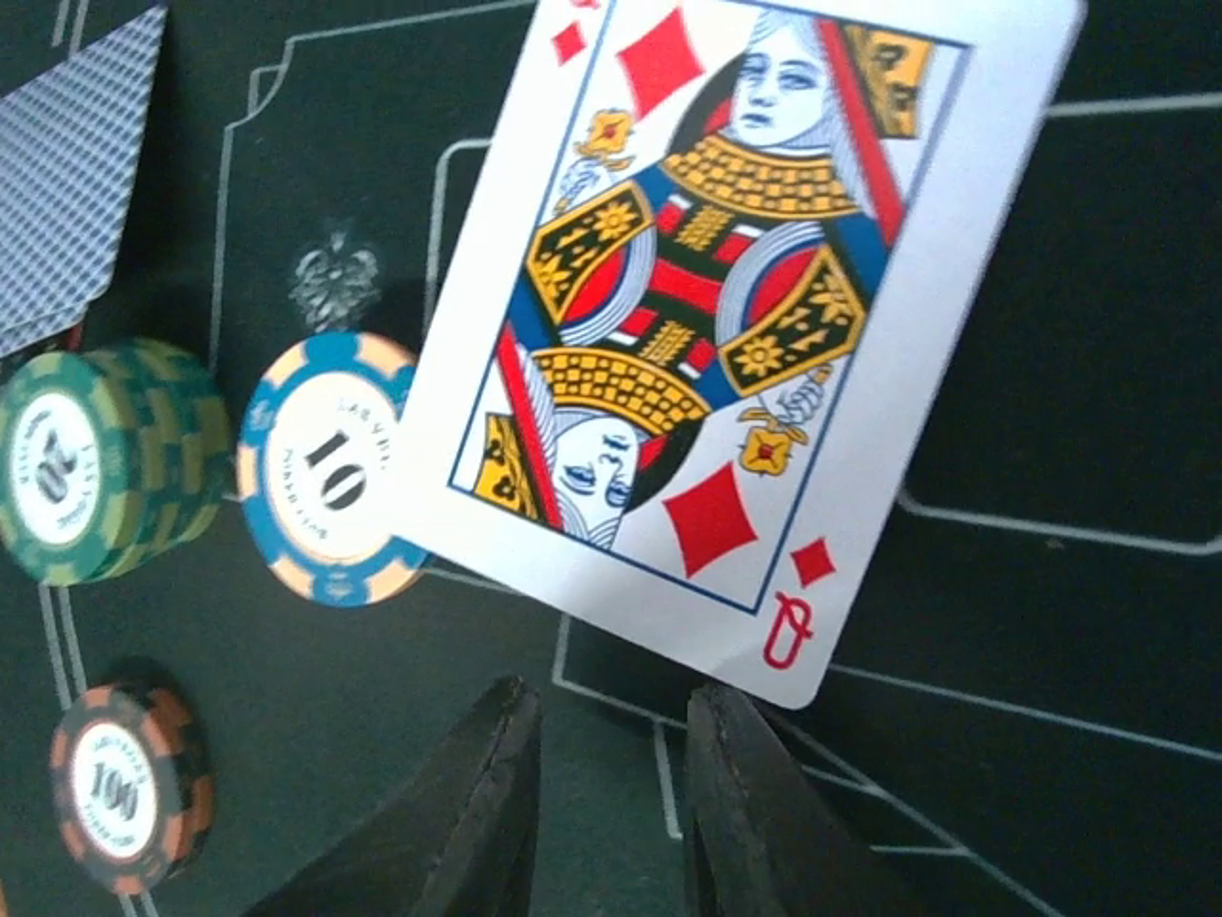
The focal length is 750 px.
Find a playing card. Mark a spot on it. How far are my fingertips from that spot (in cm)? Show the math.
Where the fingertips would meet: at (620, 722), depth ≈ 9.5 cm
Playing card: at (739, 205), depth ≈ 9.0 cm
Ahead = object depth - fingertip depth = 9.0 - 9.5 = -0.5 cm
Right of the fingertips ≈ 1.4 cm
Down from the fingertips ≈ -6.4 cm
Total distance = √(ahead² + right² + down²) = √((-0.5)² + 1.4² + (-6.4)²) = 6.6 cm
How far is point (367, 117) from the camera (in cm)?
12.1
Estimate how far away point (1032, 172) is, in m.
0.081
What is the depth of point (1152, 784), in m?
0.078
